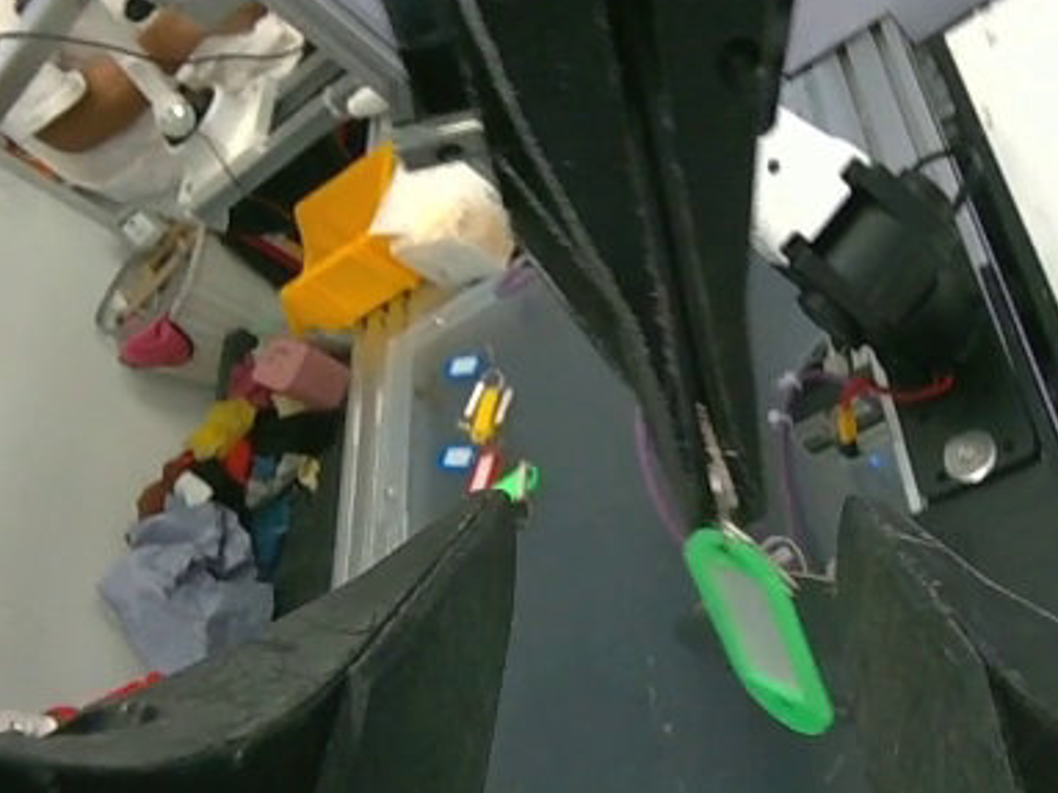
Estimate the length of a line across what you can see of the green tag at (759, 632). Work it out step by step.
Physical size: about 1.5 cm
Edges: (723, 648), (797, 616)
Size in pixels = sqrt((797 - 723)^2 + (648 - 616)^2) = 81 px
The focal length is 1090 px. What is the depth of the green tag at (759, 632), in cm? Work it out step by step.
Distance = focal length * physical size / size in pixels = 1090 * 1.5 / 81 = 20.2 cm
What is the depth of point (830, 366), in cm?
68.3
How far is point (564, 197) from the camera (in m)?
0.168
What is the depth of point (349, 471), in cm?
96.1
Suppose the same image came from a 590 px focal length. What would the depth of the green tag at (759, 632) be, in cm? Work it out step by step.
Distance = focal length * physical size / size in pixels = 590 * 1.5 / 81 = 10.9 cm
